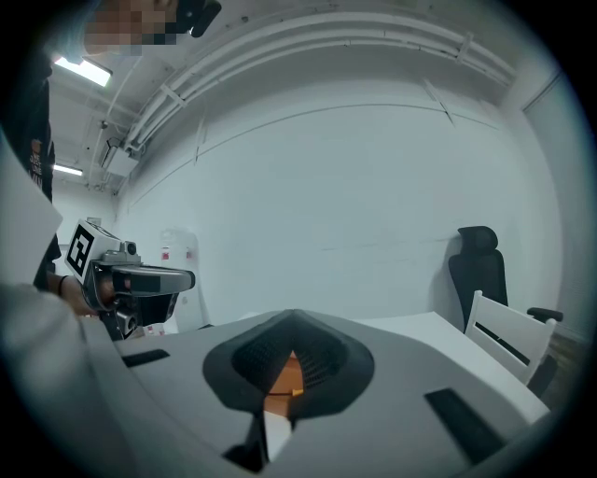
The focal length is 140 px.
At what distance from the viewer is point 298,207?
879 mm

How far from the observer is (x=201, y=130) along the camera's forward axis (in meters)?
1.23

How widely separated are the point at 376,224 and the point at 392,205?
15.2cm

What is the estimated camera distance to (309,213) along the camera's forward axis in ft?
2.82

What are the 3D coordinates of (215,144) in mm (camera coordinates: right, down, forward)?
(-830, -947, 1138)

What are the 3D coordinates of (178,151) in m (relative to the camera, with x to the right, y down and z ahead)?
(-1.577, -1.151, 1.353)

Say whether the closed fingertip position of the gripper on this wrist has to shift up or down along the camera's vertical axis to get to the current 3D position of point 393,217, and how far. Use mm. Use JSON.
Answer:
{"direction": "up", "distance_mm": 179}

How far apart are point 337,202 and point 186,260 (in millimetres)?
1305

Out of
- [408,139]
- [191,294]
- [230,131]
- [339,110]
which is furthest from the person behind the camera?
[230,131]

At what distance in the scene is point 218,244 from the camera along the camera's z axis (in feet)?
3.42

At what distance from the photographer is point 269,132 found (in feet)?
3.19

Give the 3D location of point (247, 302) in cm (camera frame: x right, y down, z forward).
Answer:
(-36.8, 46.5, 95.0)

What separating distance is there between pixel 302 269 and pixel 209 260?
804mm

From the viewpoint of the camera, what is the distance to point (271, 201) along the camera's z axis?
0.93 m

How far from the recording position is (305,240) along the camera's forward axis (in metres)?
0.86

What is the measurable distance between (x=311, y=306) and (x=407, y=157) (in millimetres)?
1148

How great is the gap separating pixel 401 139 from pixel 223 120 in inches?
67.32

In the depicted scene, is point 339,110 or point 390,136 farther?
point 339,110

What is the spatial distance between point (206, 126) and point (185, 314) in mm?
2027

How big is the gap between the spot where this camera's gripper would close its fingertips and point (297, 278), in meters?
0.78

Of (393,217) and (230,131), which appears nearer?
(393,217)

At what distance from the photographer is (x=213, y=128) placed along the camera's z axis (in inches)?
47.90

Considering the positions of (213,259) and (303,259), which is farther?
(213,259)

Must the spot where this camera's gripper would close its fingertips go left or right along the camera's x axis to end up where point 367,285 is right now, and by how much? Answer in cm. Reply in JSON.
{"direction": "right", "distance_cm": 40.9}

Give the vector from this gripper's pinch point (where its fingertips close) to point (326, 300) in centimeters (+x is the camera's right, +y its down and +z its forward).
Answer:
(18.3, 32.0, 69.9)

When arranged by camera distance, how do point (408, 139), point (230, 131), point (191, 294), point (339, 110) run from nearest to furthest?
point (408, 139), point (339, 110), point (191, 294), point (230, 131)

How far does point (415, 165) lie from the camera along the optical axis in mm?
689
